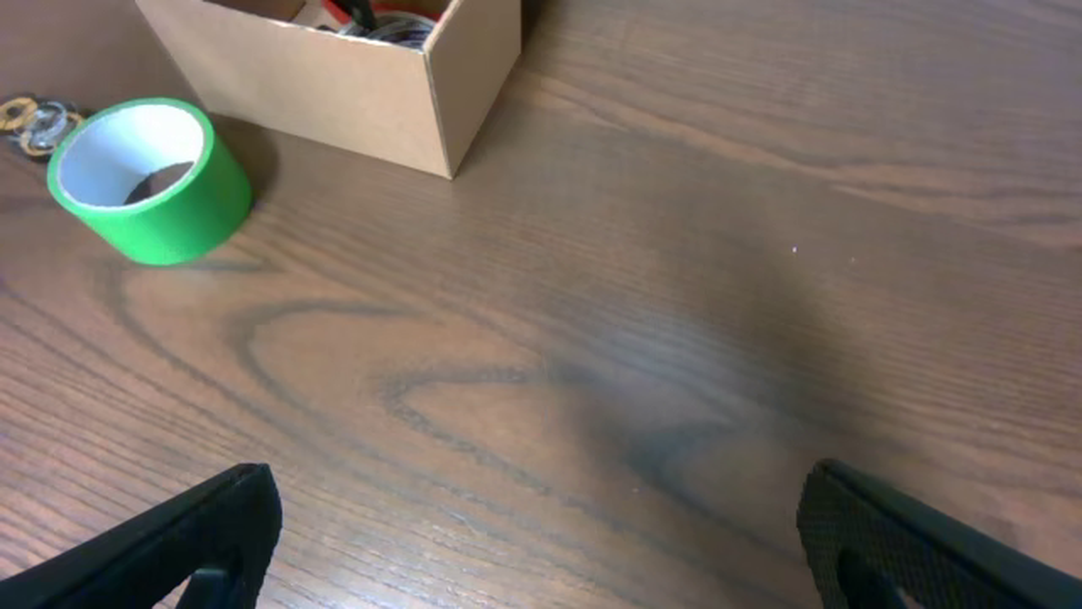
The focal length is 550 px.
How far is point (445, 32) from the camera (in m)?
0.28
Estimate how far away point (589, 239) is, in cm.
33.9
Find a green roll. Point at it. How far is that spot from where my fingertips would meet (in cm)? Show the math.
Where the fingertips would meet: at (534, 503), depth ≈ 9.5 cm
Green roll: at (147, 136), depth ≈ 33.9 cm
Forward = object depth − fingertip depth = 33.9 − 9.5 = 24.4 cm
Right of the fingertips ≈ -24.2 cm
Down from the fingertips ≈ -13.8 cm
Straight-line distance = √(forward² + right² + down²) = √(24.4² + (-24.2)² + (-13.8)²) = 37.0 cm
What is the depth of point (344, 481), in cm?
27.3
